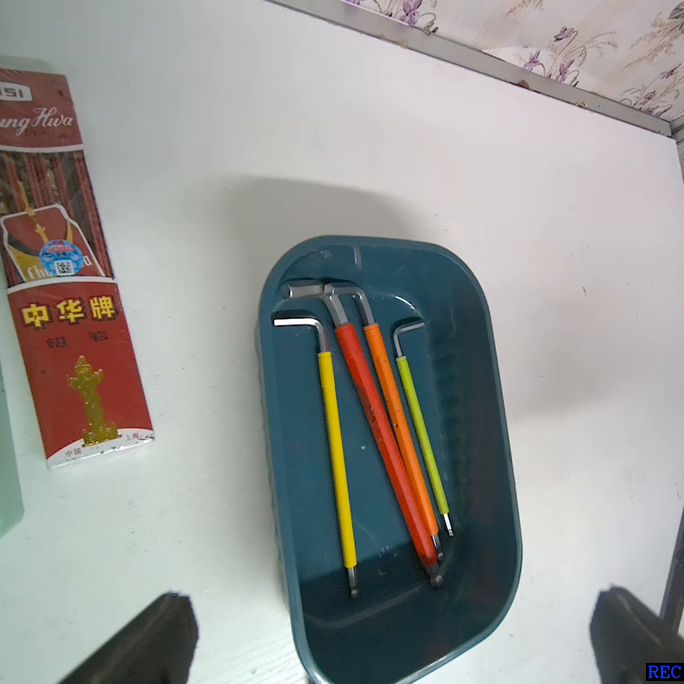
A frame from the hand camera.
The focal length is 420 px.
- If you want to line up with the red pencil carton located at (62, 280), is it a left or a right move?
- left
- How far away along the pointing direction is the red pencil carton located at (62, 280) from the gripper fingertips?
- 15.4 cm
